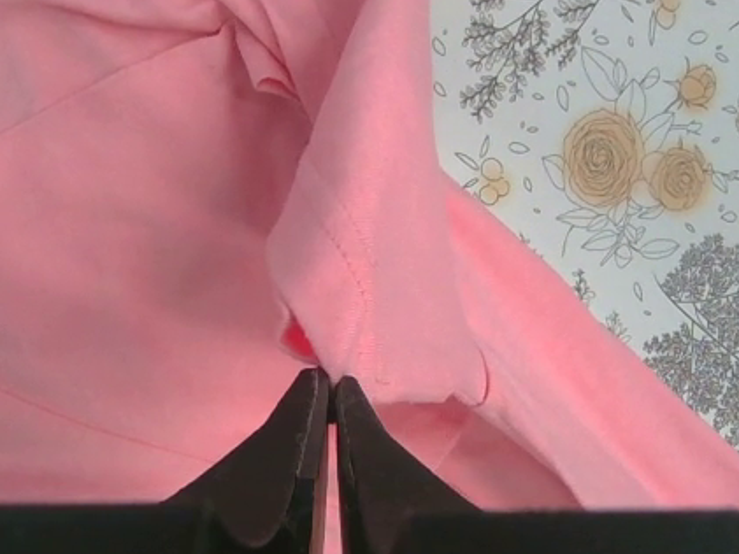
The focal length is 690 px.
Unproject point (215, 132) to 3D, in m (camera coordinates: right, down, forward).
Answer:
(-0.050, -0.047, 0.223)

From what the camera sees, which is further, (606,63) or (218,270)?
(606,63)

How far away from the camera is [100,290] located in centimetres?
22.1

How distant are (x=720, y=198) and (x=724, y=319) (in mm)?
55

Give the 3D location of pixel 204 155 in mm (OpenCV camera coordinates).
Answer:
(-54, -40, 224)

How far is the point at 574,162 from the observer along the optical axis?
0.932ft

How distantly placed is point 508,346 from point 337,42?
126mm

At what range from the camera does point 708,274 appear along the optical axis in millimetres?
315

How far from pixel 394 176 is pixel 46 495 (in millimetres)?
157

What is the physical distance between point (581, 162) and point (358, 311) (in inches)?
5.91

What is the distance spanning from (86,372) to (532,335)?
0.165 metres

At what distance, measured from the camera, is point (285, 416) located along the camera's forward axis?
11.4 centimetres

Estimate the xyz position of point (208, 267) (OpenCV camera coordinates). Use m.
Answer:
(-0.054, -0.003, 0.230)

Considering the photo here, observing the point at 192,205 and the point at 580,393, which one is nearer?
the point at 192,205

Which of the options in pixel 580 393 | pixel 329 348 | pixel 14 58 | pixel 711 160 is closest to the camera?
pixel 329 348

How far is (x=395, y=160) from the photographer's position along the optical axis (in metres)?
0.194

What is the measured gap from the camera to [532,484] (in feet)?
0.900

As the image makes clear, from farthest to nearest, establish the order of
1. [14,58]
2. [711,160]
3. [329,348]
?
[711,160] > [14,58] > [329,348]

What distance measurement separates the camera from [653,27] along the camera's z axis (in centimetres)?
29.0

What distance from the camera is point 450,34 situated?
0.851 ft

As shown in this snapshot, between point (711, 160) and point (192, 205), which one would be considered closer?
point (192, 205)

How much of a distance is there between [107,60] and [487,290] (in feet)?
0.501

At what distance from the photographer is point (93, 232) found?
22.0 cm
